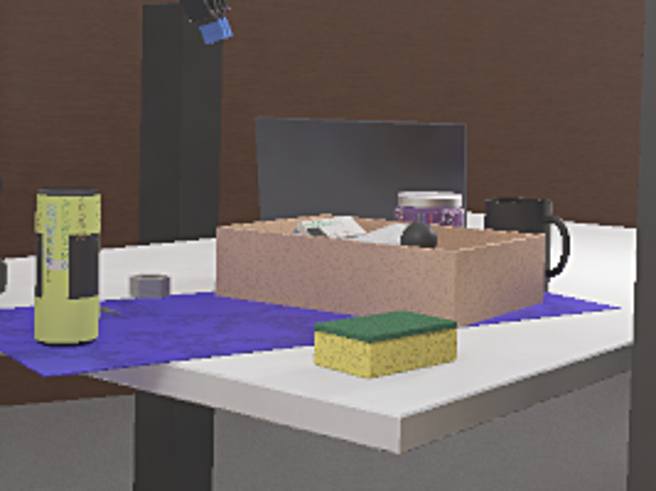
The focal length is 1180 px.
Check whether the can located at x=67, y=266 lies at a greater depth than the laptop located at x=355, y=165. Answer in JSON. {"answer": false}
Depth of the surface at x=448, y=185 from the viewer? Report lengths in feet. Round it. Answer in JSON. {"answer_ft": 5}
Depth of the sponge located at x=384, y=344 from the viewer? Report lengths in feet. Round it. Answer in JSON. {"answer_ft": 3}
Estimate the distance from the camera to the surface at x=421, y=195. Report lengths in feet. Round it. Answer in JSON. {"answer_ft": 5}
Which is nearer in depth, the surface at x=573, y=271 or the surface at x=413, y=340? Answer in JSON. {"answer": "surface at x=413, y=340"}
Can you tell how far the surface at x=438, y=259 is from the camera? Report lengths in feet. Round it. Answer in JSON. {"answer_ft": 4}
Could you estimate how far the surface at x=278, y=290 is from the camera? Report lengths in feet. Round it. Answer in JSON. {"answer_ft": 4}
